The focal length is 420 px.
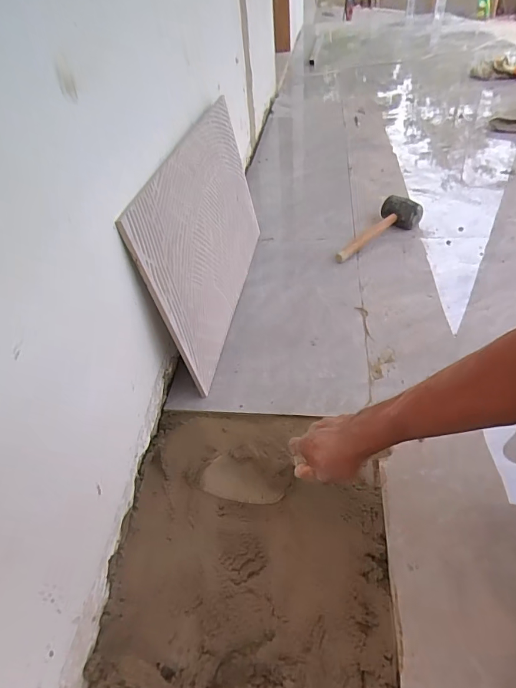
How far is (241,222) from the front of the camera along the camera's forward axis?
40.84 inches

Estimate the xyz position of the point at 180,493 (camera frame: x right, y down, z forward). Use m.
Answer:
(-0.116, 0.225, 0.633)

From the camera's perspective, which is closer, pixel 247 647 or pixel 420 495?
pixel 247 647

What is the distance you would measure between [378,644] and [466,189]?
1.278m

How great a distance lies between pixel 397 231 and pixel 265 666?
1.015 m

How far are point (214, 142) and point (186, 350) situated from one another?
1.572 ft

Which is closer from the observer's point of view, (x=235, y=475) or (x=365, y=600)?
(x=365, y=600)

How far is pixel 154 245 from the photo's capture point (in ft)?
1.999

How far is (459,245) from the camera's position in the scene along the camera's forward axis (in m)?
1.095

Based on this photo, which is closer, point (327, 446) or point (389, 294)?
point (327, 446)

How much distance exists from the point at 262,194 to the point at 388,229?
1.586ft

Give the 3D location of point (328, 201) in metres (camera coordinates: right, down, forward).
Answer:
(0.234, -0.469, 1.391)

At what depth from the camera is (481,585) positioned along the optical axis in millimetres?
507

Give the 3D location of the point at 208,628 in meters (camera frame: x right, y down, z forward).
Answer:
(-0.058, 0.338, 0.501)

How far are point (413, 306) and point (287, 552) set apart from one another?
0.586m

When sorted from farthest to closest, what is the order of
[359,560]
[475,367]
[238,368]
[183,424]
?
1. [238,368]
2. [183,424]
3. [359,560]
4. [475,367]

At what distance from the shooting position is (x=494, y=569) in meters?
0.519

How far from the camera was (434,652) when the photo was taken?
1.513ft

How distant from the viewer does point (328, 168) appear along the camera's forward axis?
160.4cm

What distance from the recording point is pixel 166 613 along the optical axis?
1.673 ft

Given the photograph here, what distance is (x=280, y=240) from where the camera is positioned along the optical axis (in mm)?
1198

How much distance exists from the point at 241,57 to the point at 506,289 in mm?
1061

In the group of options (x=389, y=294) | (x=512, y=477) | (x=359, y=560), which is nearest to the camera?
(x=359, y=560)
